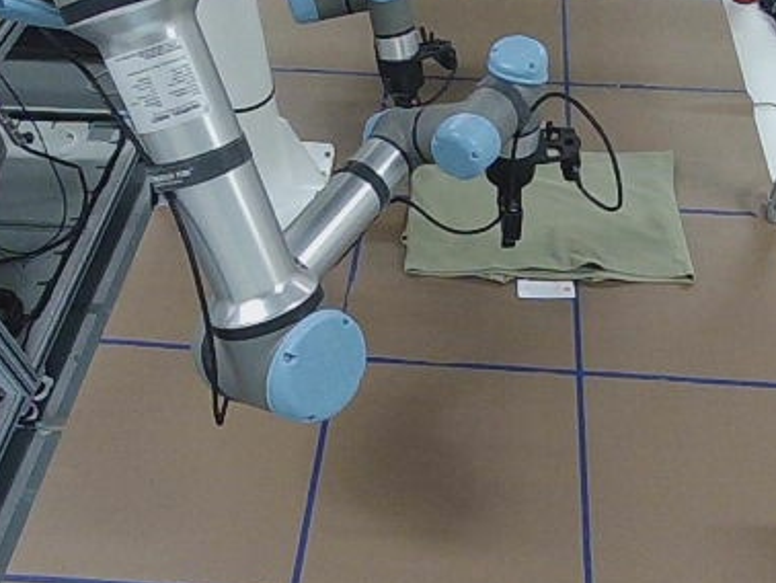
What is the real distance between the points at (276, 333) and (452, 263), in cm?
69.1
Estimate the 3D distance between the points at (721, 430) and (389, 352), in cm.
54.3
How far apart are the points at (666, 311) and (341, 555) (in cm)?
69.1
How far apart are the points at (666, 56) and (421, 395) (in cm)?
111.7
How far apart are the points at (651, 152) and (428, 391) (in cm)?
74.5
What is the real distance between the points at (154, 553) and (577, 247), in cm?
88.0
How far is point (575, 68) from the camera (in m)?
1.74
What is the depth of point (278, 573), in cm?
104.0
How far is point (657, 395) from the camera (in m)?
1.21
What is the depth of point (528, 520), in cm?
108.5
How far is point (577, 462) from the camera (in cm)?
114.2
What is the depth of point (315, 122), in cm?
161.4
